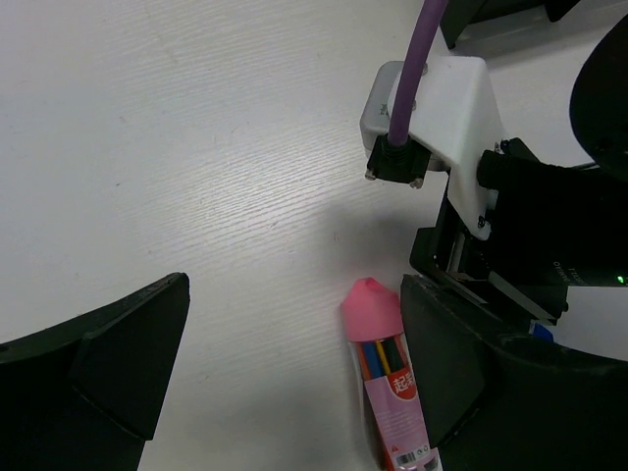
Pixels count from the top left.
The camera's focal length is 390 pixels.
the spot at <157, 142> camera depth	30.0 cm
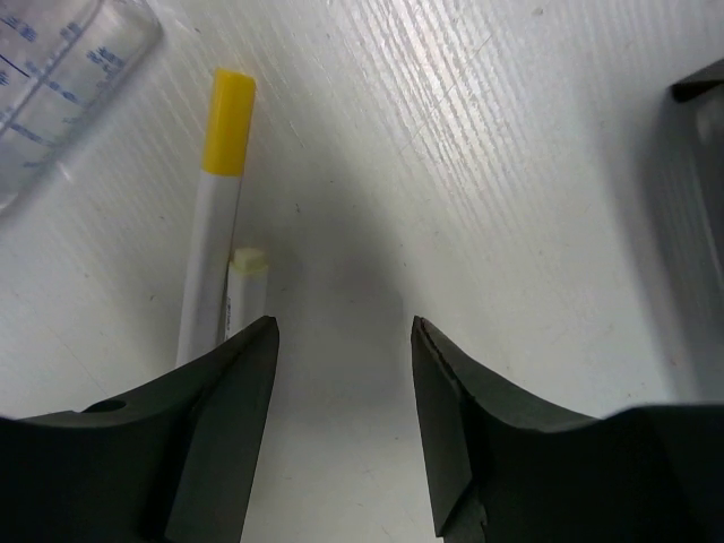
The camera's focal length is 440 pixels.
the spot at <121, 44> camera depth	12.9 cm
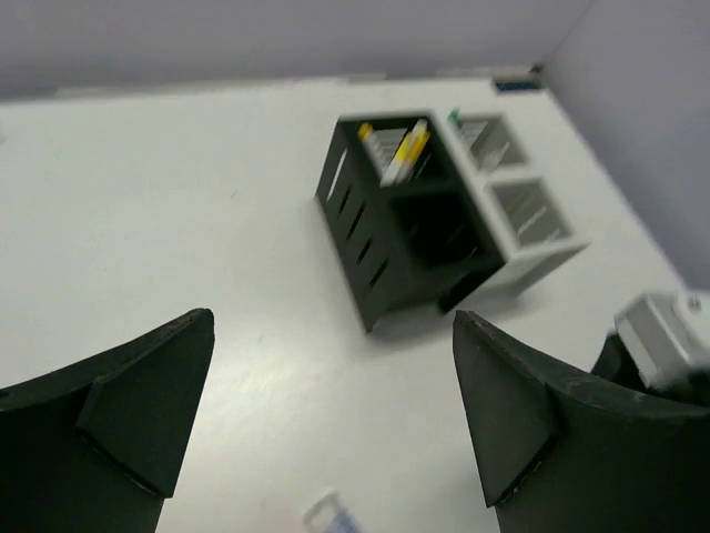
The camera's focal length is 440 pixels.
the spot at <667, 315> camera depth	20.4 cm
